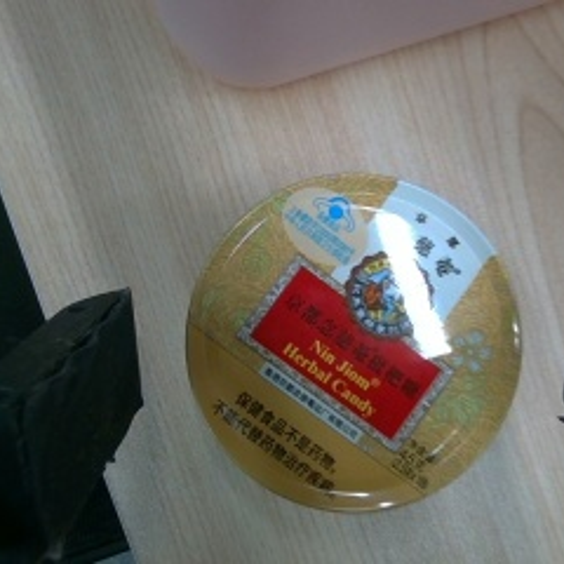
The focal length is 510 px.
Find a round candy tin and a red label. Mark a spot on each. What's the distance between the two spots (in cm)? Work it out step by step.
Round candy tin: at (353, 323), depth ≈ 10.5 cm
Red label: at (367, 370), depth ≈ 10.5 cm
Gap in the image plane ≈ 1.0 cm
Depth gap = 10.5 - 10.5 = 0.0 cm
Distance = √(gap in the image plane² + depth gap²) = √(1.0² + 0.0²) = 1.0 cm
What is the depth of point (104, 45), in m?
0.126
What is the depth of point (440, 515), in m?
0.128
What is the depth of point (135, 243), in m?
0.125
